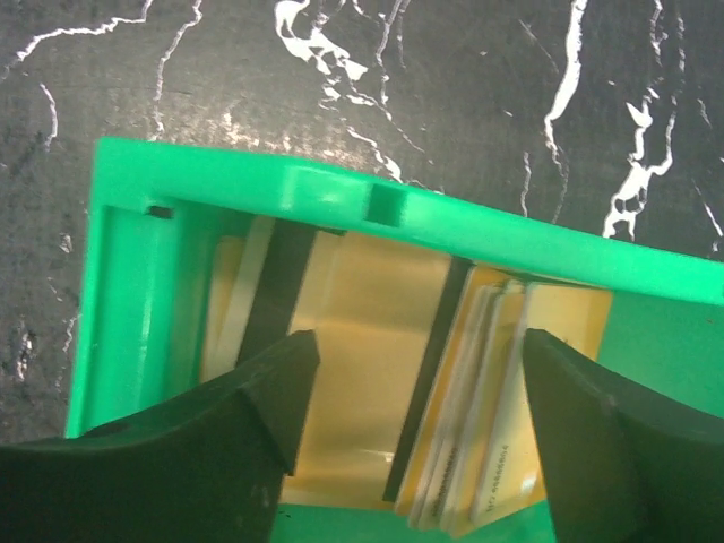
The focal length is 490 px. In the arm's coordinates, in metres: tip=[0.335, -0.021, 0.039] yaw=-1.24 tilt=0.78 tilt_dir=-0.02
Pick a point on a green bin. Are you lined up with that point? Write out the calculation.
Green bin: pixel (126, 294)
Spot straight below the gripper: (393, 330)
Gap right in the picture ≈ -0.064 m
Gap up in the picture ≈ 0.022 m
Picture right, in the arm's axes = (cos(yaw), sin(yaw)) = (cos(-1.24), sin(-1.24)) = (0.325, -0.946)
Picture up, in the arm's axes = (-sin(yaw), cos(yaw)) = (0.946, 0.325)
Move = gap right * picture right + gap up * picture up = -0.064 * (0.325, -0.946) + 0.022 * (0.946, 0.325) = (0.000, 0.068) m
Goal = tip + move = (0.335, -0.021) + (0.000, 0.068) = (0.335, 0.047) m
Length of the move = sqrt(0.000^2 + 0.068^2) = 0.068 m
Lined up (within 0.02 m)? 0.068 >= 0.02, so no
